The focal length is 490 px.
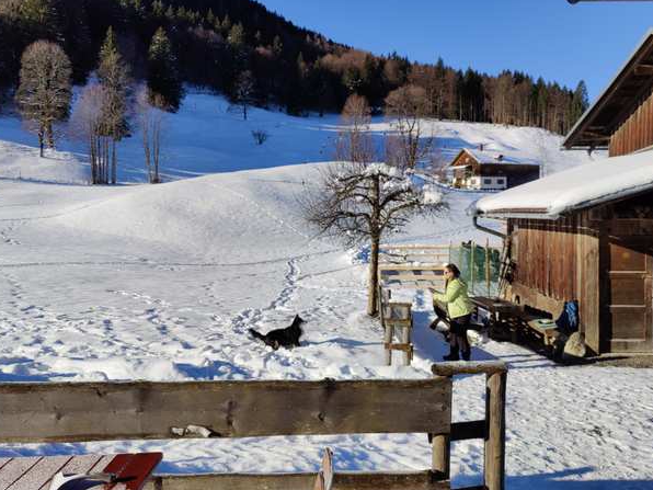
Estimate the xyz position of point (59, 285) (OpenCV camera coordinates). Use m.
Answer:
(-8.18, 1.24, 15.48)

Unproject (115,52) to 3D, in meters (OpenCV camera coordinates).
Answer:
(-26.98, -24.82, 63.59)

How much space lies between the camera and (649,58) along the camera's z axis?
1144 cm

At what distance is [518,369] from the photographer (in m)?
8.81

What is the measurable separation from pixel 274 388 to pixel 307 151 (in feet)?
215

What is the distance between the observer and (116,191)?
36.2 m

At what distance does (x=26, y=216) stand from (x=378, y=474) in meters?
29.3

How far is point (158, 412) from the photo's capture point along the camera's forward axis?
2.91 m

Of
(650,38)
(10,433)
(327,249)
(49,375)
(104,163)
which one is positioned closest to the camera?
(10,433)

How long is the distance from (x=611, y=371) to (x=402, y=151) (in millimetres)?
42714

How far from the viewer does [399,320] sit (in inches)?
345

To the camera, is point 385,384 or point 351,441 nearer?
point 385,384

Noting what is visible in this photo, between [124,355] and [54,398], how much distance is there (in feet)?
21.1

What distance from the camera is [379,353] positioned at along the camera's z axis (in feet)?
31.5

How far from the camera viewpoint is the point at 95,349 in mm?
9308

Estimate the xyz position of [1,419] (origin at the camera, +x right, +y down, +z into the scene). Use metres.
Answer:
(-1.84, 0.99, 2.89)

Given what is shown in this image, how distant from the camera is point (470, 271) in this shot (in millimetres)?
17281

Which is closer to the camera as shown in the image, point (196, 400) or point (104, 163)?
point (196, 400)

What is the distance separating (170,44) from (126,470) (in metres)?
83.8

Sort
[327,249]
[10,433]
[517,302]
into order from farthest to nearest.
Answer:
[327,249] > [517,302] > [10,433]

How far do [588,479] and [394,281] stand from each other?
15060 millimetres

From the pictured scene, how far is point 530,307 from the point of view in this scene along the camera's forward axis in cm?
1263
